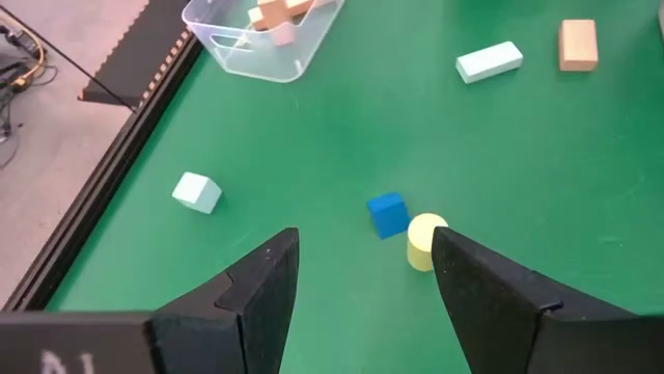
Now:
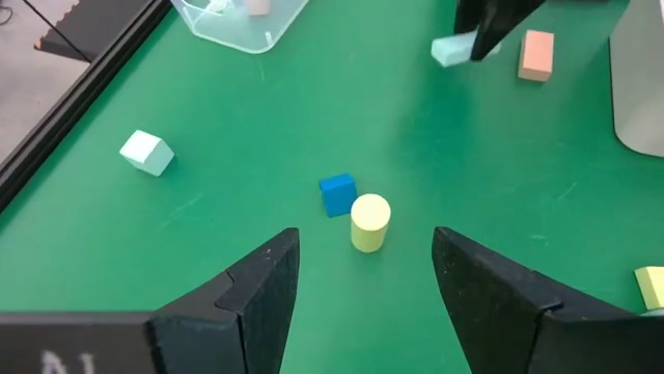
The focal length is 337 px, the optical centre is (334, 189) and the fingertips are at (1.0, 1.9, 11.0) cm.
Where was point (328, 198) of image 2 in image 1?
[378, 219]
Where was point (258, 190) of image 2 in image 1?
[307, 217]
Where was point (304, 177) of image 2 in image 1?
[351, 200]
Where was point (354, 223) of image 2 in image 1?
[411, 244]
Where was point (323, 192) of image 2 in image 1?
[372, 213]
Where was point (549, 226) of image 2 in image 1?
[619, 227]
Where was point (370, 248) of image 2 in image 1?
[427, 267]
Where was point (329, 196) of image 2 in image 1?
[379, 217]
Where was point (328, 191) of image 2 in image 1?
[377, 212]
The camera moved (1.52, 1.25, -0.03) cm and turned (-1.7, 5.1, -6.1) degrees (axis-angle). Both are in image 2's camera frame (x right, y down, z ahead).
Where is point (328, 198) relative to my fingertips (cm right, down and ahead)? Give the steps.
Match in image 1: (378, 219)
Lens distortion: small
With the camera's turn undone = (378, 219) rotated by (1.7, -5.1, 6.1) degrees = (345, 212)
Parallax in x = 345 − 328 = 17 px
Pixels from centre = 345 − 334 = 11 px
Depth = (focal length × move right − pixels from centre × move ahead) ÷ parallax = (337 × 1.52 − 11 × (-0.03)) ÷ 17 = (512.24 − (-0.33)) ÷ 17 = 512.57 ÷ 17 = 30.2 cm
Right of the camera = (x − centre x) × depth ÷ focal length = (328 − 334) × 30.2 ÷ 337 = -0.5 cm
Down from the camera = (y − centre y) × depth ÷ focal length = (198 − 189) × 30.2 ÷ 337 = 0.8 cm
Offset = (right, down, depth) − fingertips = (-0.5, 0.8, 30.2) − (1.0, 1.9, 11.0) = (-1.5, -1.1, 19.2) cm
Between the fingers? no
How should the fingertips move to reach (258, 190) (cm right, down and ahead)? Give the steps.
Match in image 1: (307, 217)
Lens distortion: small
With the camera's turn undone = (307, 217) rotated by (1.7, -5.1, 6.1) degrees = (274, 203)
Parallax in x = 274 − 258 = 16 px
Pixels from centre = 274 − 334 = -60 px
Depth = (focal length × move right − pixels from centre × move ahead) ÷ parallax = (337 × 1.52 − (-60) × (-0.03)) ÷ 16 = (512.24 − 1.8) ÷ 16 = 510.44 ÷ 16 = 31.9 cm
Right of the camera = (x − centre x) × depth ÷ focal length = (258 − 334) × 31.9 ÷ 337 = -7.2 cm
Down from the camera = (y − centre y) × depth ÷ focal length = (190 − 189) × 31.9 ÷ 337 = 0.1 cm
Offset = (right, down, depth) − fingertips = (-7.2, 0.1, 31.9) − (1.0, 1.9, 11.0) = (-8.2, -1.8, 20.9) cm
Between the fingers? no
